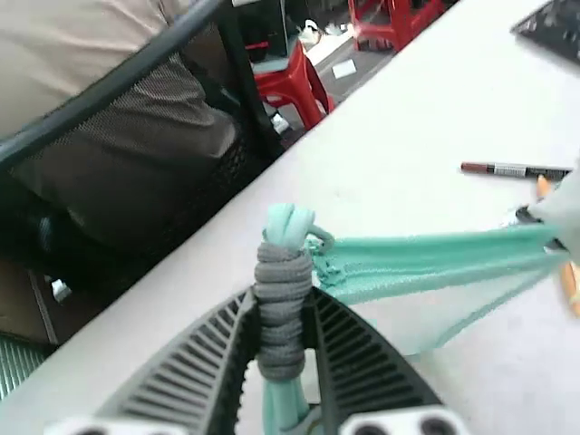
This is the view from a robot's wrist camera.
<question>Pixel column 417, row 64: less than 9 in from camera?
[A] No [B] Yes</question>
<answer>[A] No</answer>
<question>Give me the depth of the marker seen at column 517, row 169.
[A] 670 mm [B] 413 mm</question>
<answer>[B] 413 mm</answer>
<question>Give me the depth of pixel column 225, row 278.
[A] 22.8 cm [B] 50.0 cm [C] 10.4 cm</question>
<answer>[B] 50.0 cm</answer>
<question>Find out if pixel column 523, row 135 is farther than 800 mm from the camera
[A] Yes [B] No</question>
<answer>[B] No</answer>
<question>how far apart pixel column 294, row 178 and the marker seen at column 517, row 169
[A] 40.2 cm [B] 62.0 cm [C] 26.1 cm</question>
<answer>[C] 26.1 cm</answer>
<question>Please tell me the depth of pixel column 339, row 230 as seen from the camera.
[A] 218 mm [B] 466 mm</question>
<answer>[B] 466 mm</answer>
